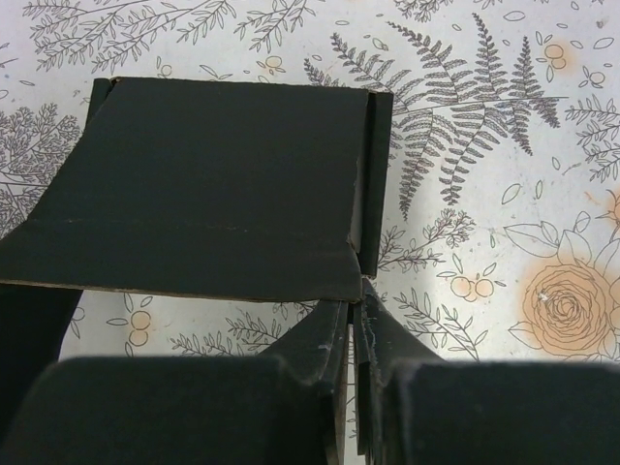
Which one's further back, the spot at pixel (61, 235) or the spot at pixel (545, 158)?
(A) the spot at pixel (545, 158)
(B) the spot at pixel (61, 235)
(A) the spot at pixel (545, 158)

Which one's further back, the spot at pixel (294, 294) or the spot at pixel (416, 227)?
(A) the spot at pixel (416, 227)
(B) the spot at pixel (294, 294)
(A) the spot at pixel (416, 227)

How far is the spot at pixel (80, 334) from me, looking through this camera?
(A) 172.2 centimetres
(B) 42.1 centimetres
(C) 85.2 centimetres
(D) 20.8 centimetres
(D) 20.8 centimetres

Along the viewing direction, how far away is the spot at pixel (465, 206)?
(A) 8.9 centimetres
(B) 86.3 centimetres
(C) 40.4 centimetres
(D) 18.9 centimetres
(D) 18.9 centimetres

